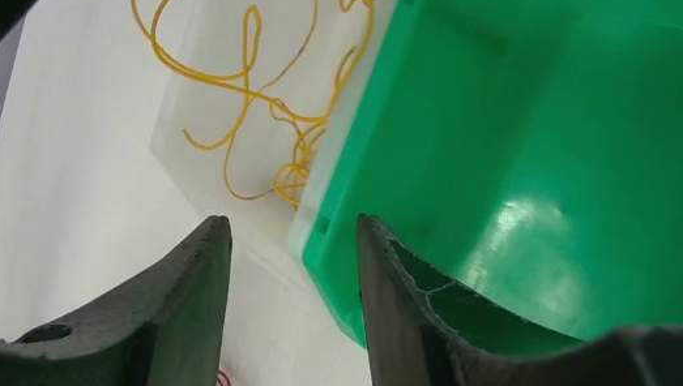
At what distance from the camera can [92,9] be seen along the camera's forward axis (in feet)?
1.624

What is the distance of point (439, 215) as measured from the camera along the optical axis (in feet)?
0.871

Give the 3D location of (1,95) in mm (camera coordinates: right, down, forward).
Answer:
(-411, -117, 644)

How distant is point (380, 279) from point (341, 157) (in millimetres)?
111

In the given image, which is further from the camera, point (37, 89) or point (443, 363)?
point (37, 89)

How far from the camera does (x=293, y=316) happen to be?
0.327 m

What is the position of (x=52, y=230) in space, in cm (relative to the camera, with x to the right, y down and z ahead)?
(-27.5, 3.6, 51.8)

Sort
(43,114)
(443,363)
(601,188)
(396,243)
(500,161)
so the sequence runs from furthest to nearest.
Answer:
(43,114), (500,161), (601,188), (396,243), (443,363)

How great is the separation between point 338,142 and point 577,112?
101mm

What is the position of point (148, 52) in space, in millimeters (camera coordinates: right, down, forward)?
(-155, -112, 435)

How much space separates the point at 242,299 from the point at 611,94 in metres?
0.234

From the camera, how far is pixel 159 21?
1.400ft

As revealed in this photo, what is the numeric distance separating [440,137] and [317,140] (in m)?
0.096

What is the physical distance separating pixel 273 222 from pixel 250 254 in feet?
0.162

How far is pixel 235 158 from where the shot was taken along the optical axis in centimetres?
32.0

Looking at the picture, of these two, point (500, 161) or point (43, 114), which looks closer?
point (500, 161)

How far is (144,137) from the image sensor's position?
42.9 centimetres

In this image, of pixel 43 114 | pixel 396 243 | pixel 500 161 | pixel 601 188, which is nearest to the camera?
pixel 396 243

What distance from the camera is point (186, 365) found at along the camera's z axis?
0.087m

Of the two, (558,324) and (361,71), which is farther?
(558,324)

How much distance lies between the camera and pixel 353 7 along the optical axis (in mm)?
306

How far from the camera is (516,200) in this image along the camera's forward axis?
24.9 centimetres

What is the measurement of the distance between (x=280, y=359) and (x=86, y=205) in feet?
0.830
